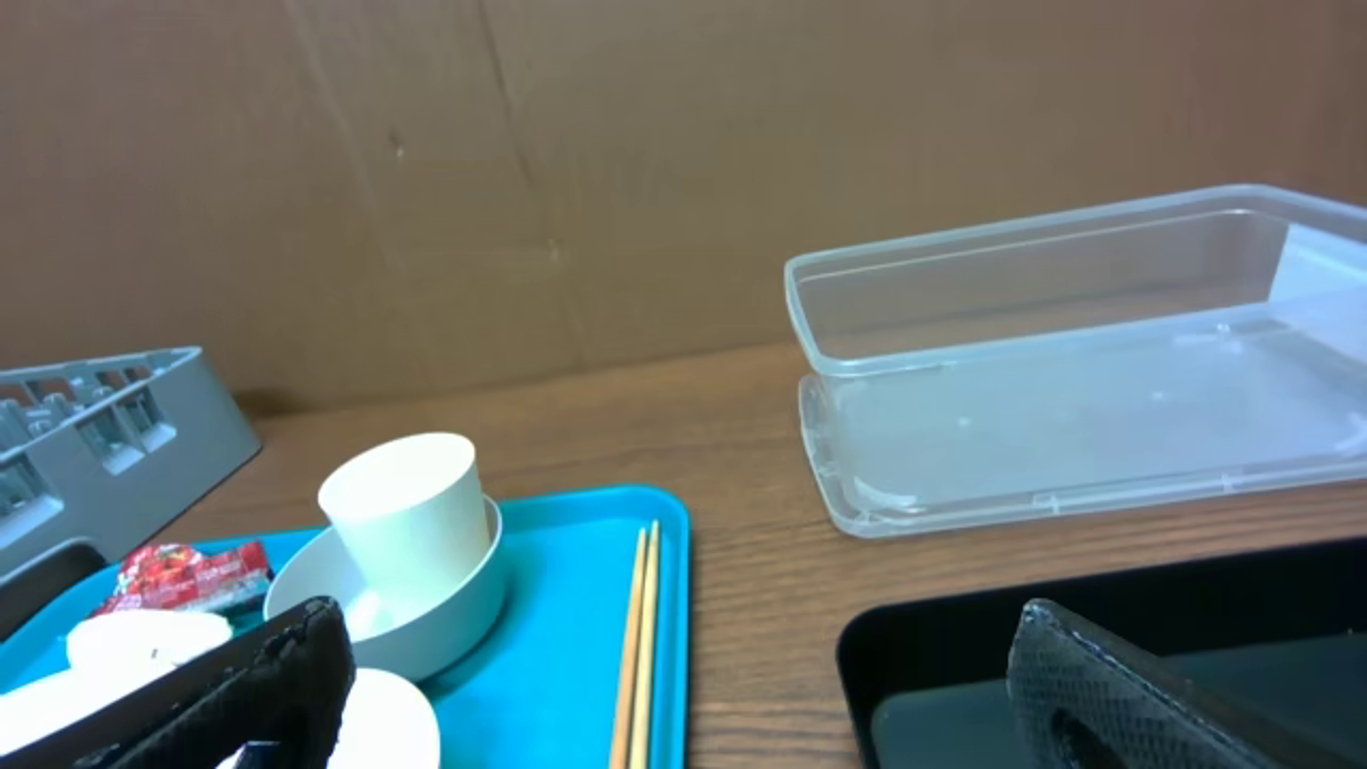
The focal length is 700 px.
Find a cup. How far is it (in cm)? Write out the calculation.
Position in the image: (400, 498)
Endpoints: (350, 554), (479, 488)
Apparent size = sqrt((479 - 350)^2 + (554 - 488)^2) = 145 px
Real size ≈ 6.7 cm
Depth = focal length * real size / apparent size = 700 * 6.7 / 145 = 32.3 cm
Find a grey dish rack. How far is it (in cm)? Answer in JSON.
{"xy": [124, 430], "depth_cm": 51.6}
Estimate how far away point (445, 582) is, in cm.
34.2
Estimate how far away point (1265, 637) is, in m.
0.270
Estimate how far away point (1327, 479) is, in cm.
34.5
